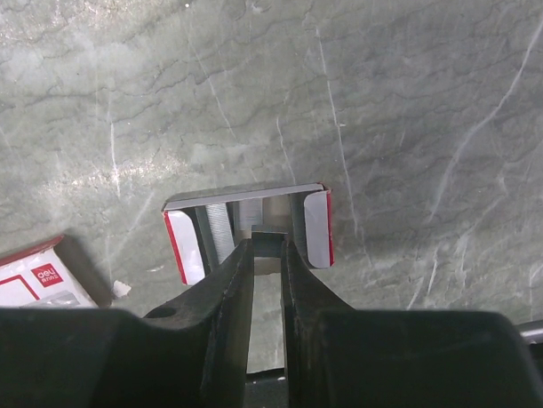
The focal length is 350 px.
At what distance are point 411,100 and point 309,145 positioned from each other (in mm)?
44

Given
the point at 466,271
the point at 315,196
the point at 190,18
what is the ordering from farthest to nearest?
the point at 466,271 → the point at 315,196 → the point at 190,18

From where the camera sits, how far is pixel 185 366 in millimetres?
52

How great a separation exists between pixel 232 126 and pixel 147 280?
3.39 inches

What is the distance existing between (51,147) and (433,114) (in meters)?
0.15

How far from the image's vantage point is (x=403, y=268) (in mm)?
171

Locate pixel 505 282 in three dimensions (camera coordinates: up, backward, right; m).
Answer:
(-0.041, -0.177, 0.121)

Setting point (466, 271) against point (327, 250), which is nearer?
point (327, 250)

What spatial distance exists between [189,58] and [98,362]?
11.9 centimetres

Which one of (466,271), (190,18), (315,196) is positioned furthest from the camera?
(466,271)

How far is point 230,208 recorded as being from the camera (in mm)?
154

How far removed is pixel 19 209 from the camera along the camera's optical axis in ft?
0.50

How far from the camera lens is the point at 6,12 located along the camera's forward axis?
0.12 m

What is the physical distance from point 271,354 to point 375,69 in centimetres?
15.2

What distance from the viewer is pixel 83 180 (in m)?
0.15

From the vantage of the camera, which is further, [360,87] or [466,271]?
[466,271]

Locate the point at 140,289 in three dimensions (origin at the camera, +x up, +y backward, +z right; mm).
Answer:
(-41, -171, -63)

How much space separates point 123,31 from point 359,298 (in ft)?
0.51

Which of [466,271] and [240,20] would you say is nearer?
[240,20]

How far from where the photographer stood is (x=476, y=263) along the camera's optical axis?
0.561 ft

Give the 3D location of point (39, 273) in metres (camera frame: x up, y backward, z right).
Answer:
(-0.030, -0.152, -0.100)

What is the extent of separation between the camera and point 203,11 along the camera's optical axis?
0.399 ft

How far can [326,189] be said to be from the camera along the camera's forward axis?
144 mm
